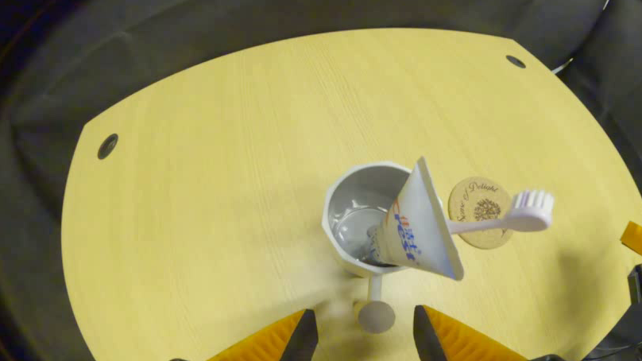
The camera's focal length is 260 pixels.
Roughly how far is the counter seen at column 216, row 179 from the coaster seen at column 480, row 201 in the actual scene (centimeters)? Answer in JSON. Answer: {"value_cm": 32.6}
Roughly how far is pixel column 336, row 304 from pixel column 272, row 244 in the actual scene (centimeters)? Answer in JSON. Answer: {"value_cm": 9.6}
Roughly how far is pixel column 325, row 237 from pixel column 233, row 44 in the actual scene (centimeters)? Answer in JSON. Answer: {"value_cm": 49.3}
Roughly how far is pixel column 303, row 52 from pixel column 280, row 172 in the actual scene (centimeters)? Answer in JSON. Answer: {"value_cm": 31.0}
What's the range from the camera to the coaster seen at column 480, row 201 (centimeters)? Answer in JSON. Answer: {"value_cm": 25.5}
